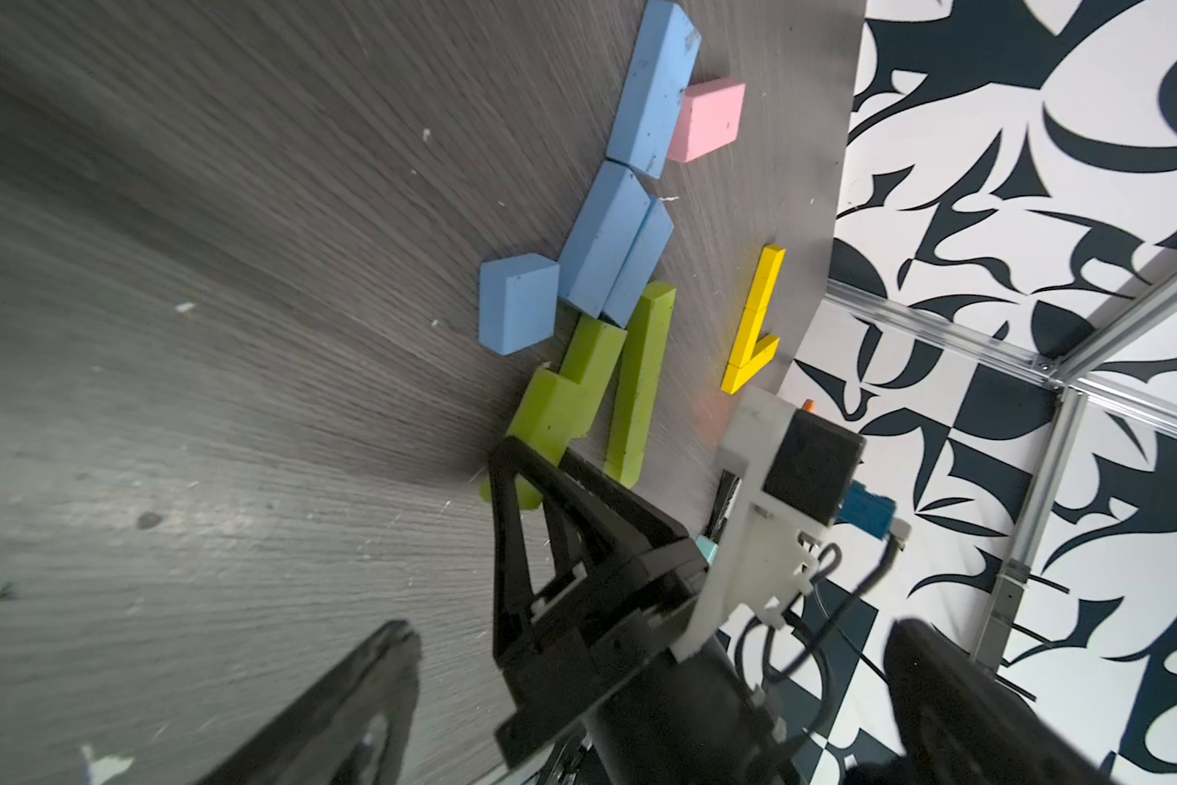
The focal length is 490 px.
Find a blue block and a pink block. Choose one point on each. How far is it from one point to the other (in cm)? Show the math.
Blue block: at (667, 38), depth ≈ 20.1 cm
Pink block: at (706, 129), depth ≈ 25.8 cm
Offset across the image ≈ 2.5 cm
Depth offset = 25.8 - 20.1 = 5.7 cm
Distance = sqrt(offset across the image^2 + depth offset^2) = sqrt(2.5^2 + 5.7^2) = 6.2 cm
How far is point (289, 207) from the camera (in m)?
0.12
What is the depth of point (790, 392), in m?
0.96
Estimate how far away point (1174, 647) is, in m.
0.69
